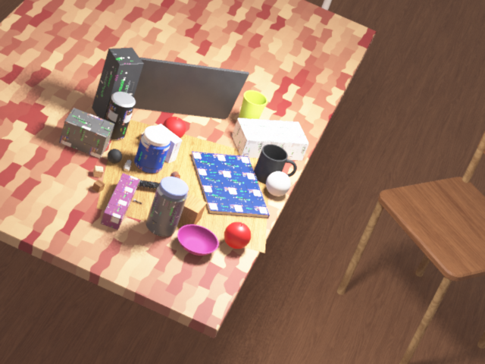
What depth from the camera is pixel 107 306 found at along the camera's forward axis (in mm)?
4596

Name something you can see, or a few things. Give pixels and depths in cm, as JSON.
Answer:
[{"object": "box", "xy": [86, 133], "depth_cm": 368.0}]

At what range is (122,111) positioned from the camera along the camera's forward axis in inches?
146.96

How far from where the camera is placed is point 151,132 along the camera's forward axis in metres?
3.69

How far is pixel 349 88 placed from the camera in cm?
611.5

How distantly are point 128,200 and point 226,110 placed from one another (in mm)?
567

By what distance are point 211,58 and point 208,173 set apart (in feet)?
1.95

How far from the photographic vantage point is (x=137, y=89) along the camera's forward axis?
12.725 feet

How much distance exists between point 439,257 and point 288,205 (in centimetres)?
91.1

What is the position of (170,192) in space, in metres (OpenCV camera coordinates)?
(-0.177, 0.025, 3.458)

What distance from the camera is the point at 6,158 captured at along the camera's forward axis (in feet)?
11.81

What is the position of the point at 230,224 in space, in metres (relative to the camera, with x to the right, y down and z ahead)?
(-0.030, 0.107, 3.572)

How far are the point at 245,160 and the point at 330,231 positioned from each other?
144.2cm

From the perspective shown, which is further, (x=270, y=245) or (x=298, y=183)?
(x=298, y=183)

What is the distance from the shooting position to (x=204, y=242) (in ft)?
11.69

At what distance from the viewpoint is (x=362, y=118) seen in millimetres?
5954

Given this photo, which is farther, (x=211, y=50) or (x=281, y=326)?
(x=281, y=326)
